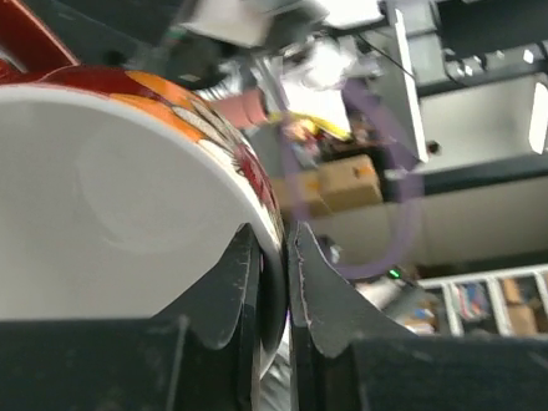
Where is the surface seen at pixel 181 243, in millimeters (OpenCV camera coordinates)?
(-33, 13, 173)

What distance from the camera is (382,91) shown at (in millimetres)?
1129

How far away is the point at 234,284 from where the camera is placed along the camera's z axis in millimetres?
94

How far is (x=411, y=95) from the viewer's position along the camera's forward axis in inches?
38.99

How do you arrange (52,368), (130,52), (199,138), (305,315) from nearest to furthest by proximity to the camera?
(52,368), (305,315), (199,138), (130,52)

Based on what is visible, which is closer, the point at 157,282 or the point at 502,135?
the point at 157,282

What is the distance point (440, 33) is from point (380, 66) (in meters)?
0.180

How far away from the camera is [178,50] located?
0.286 metres

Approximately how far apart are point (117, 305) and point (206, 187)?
56 millimetres

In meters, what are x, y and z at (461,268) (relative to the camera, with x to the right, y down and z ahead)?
(1.652, 0.550, 4.331)

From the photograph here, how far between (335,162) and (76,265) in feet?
13.455

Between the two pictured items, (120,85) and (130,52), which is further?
(130,52)

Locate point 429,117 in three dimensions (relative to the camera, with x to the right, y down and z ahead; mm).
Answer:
(1562, -885, 4851)

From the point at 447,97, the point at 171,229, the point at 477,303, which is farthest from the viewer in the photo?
the point at 447,97

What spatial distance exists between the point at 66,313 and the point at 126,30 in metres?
0.117

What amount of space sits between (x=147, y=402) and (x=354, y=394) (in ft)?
0.044

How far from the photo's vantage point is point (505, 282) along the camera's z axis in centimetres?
356.9

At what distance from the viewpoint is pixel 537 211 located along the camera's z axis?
13.263 ft

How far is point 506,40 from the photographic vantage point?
856 millimetres

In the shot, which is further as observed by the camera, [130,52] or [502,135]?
[502,135]

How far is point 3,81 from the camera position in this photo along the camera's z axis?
4.62 inches

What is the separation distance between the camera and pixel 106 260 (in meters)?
0.176
